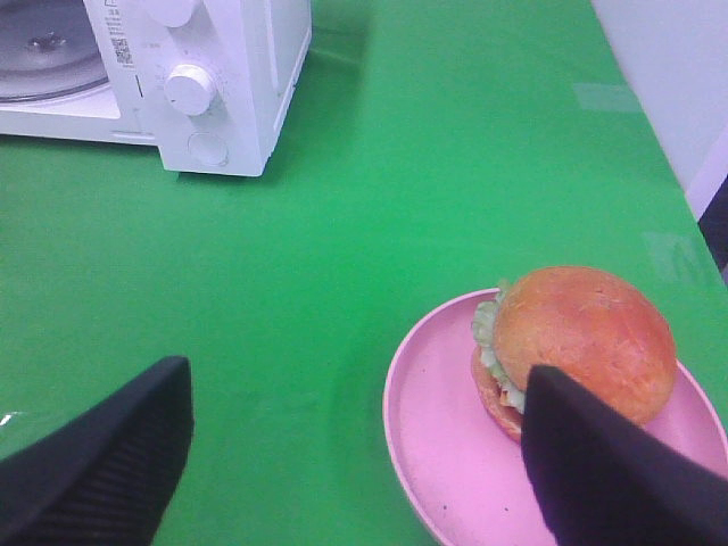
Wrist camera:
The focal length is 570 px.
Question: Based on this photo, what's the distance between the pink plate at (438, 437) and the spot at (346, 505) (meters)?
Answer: Close to 0.07m.

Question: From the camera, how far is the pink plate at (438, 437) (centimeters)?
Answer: Looks like 38cm.

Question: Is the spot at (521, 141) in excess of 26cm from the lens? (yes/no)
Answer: yes

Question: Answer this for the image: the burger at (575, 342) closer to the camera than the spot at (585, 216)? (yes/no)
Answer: yes

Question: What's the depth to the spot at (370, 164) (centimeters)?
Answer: I'd say 57cm.

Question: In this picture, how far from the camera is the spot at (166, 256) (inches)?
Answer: That's 19in.

